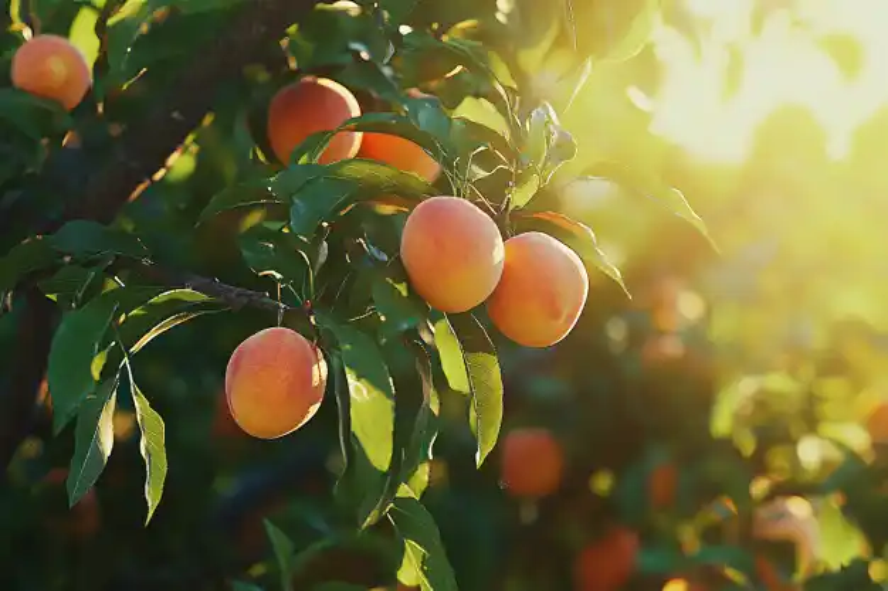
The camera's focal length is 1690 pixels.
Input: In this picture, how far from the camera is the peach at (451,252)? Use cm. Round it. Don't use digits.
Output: ninety centimetres
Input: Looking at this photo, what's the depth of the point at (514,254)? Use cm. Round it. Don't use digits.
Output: ninety-six centimetres
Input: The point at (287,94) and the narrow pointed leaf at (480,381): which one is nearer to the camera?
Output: the narrow pointed leaf at (480,381)
